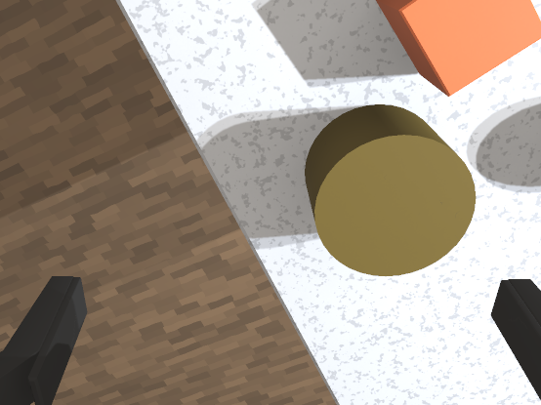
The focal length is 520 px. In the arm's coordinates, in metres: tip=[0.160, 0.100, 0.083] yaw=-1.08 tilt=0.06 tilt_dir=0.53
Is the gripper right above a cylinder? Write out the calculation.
Cylinder: pixel (387, 191)
Where the gripper would land: (270, 137)
Gap right in the picture ≈ 0.041 m
Gap up in the picture ≈ -0.007 m
Picture right, in the arm's axes = (cos(yaw), sin(yaw)) = (cos(-1.08), sin(-1.08)) = (0.471, -0.882)
Picture up, in the arm's axes = (-sin(yaw), cos(yaw)) = (0.882, 0.471)
Move = gap right × picture right + gap up × picture up = 0.041 × (0.471, -0.882) + (-0.007) × (0.882, 0.471) = (0.013, -0.039) m
Target = tip + move = (0.160, 0.100) + (0.013, -0.039) = (0.173, 0.061) m
Length of the move = √(0.013² + (-0.039)²) = 0.041 m
Lined up (within 0.02 m)? 0.041 ≥ 0.02, so no
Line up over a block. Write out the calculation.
Block: pixel (461, 18)
Where the gripper would land: (270, 137)
Gap right in the picture ≈ 0.057 m
Gap up in the picture ≈ 0.052 m
Picture right, in the arm's axes = (cos(yaw), sin(yaw)) = (cos(-1.08), sin(-1.08)) = (0.471, -0.882)
Picture up, in the arm's axes = (-sin(yaw), cos(yaw)) = (0.882, 0.471)
Move = gap right × picture right + gap up × picture up = 0.057 × (0.471, -0.882) + 0.052 × (0.882, 0.471) = (0.073, -0.026) m
Target = tip + move = (0.160, 0.100) + (0.073, -0.026) = (0.233, 0.074) m
Length of the move = √(0.073² + (-0.026)²) = 0.077 m
Lined up before the move (within 0.02 m)? 0.077 ≥ 0.02, so no
